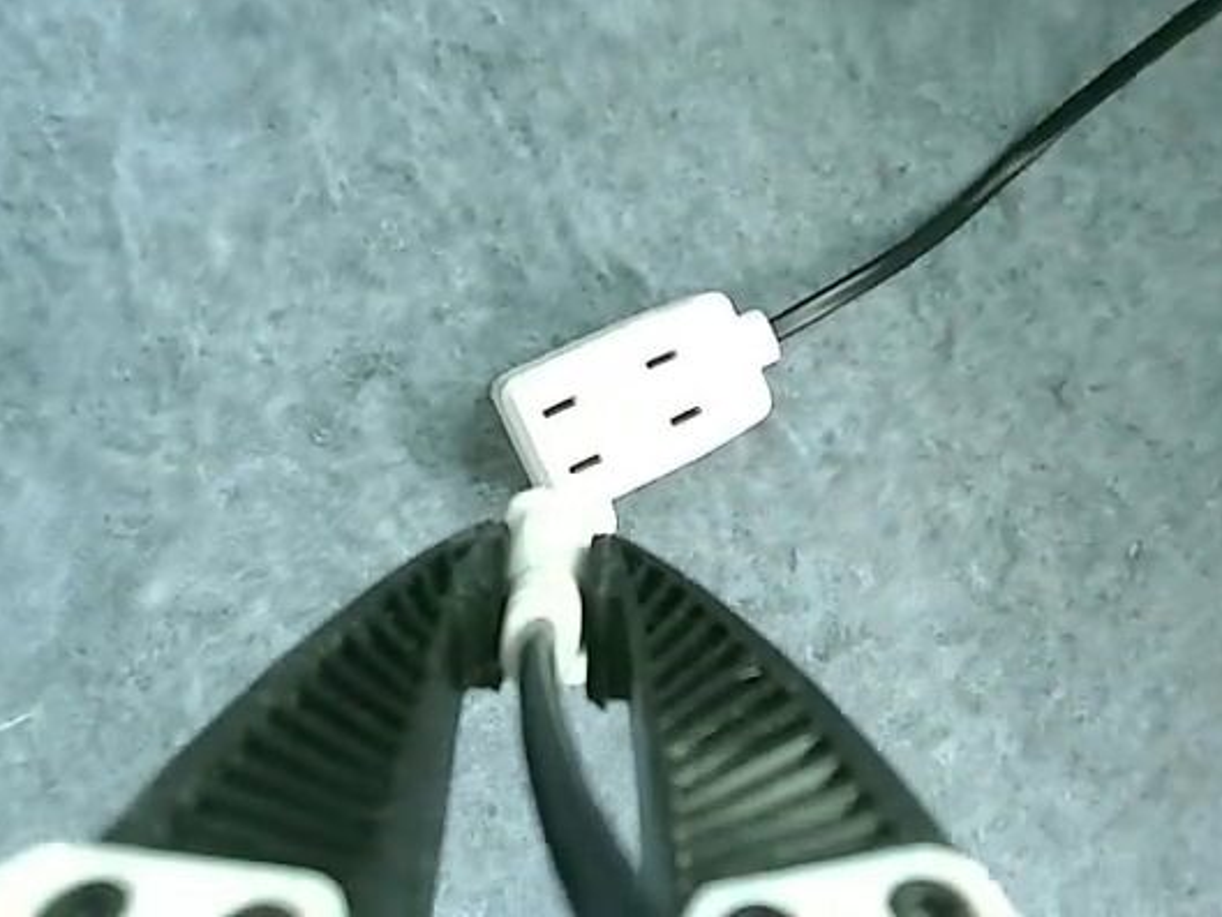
How long does the white plug near x=661, y=386 measure from end to end? Give it in inches. Leave out the unit. Answer: 2.2
Planning a pinch grasp on the white plug near x=661, y=386: how wide is it? Give it in inches. Leave out the unit. Answer: 1.2
